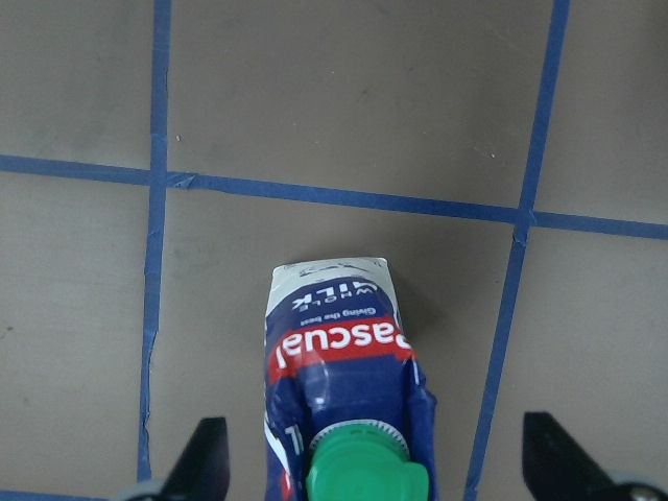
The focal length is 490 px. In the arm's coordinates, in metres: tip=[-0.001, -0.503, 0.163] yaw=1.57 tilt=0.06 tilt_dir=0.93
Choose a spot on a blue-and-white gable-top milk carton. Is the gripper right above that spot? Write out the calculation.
Blue-and-white gable-top milk carton: pixel (340, 350)
Where the gripper would land: (372, 426)
Offset right in the image ≈ -0.010 m
Offset up in the image ≈ 0.027 m
Image right, in the arm's axes = (cos(yaw), sin(yaw)) = (cos(1.57), sin(1.57)) = (0.001, 1.000)
Image up, in the arm's axes = (-sin(yaw), cos(yaw)) = (-1.000, 0.001)
Move = offset right × image right + offset up × image up = -0.010 × (0.001, 1.000) + 0.027 × (-1.000, 0.001) = (-0.027, -0.010) m
Goal = tip + move = (-0.001, -0.503) + (-0.027, -0.010) = (-0.028, -0.513) m
Distance to move = √((-0.027)² + (-0.010)²) = 0.029 m
Lined up (within 0.02 m)? 0.029 ≥ 0.02, so no
